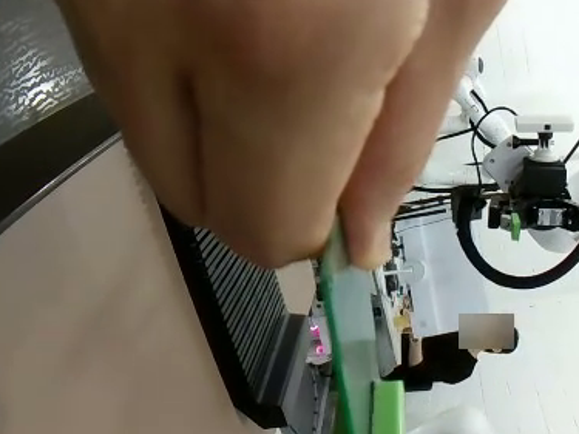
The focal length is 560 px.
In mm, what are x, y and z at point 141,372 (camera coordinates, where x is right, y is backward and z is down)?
(-109, -385, 110)

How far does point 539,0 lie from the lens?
3.58 m

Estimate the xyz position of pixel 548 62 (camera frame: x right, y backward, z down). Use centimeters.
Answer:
(188.3, -373.4, -118.0)

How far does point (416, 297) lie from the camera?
2560mm

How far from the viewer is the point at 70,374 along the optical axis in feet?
1.02

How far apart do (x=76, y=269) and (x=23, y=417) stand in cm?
10.4

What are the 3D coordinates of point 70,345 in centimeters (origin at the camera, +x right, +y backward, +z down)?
(-13.4, -31.7, 7.5)

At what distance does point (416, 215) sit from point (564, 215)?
177.4cm

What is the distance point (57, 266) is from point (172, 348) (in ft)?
0.48

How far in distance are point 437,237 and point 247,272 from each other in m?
2.02

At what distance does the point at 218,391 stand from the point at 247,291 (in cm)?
11.1

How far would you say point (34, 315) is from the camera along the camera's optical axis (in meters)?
0.29

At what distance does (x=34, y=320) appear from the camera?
29.0 cm

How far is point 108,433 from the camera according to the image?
12.97 inches

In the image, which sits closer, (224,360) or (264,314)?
(224,360)

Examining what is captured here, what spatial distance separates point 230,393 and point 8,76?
35.3 centimetres

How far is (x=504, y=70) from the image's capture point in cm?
382.1

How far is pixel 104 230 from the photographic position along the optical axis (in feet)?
1.24

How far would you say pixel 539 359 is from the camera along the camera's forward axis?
3822 millimetres
